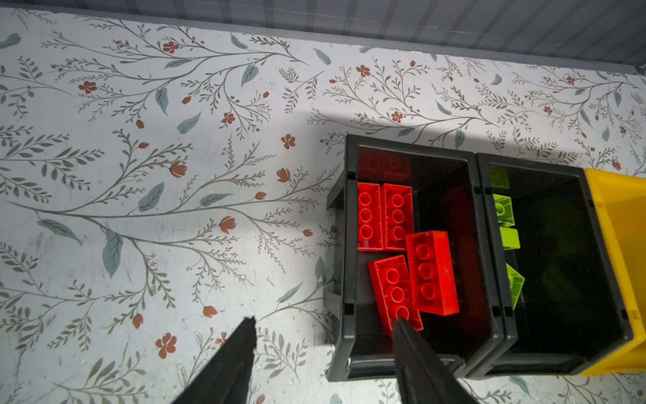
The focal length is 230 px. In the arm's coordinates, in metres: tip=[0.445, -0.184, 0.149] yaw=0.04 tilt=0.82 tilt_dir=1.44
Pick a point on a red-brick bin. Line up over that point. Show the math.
Red-brick bin: pixel (349, 224)
Where the gripper would land: (298, 304)
Error right in the image ~ 0.029 m
Error up in the image ~ 0.056 m
Image right, in the arm's axes = (cos(yaw), sin(yaw)) = (cos(0.04), sin(0.04)) = (0.999, 0.040)
Image up, in the arm's axes = (-sin(yaw), cos(yaw)) = (-0.040, 0.999)
Move = error right * image right + error up * image up = 0.029 * (0.999, 0.040) + 0.056 * (-0.040, 0.999) = (0.027, 0.057) m
Target = tip + move = (0.445, -0.184) + (0.027, 0.057) = (0.472, -0.127) m
Distance to move = sqrt(0.027**2 + 0.057**2) = 0.063 m
Lined up already (within 0.02 m)? 0.063 >= 0.02, so no
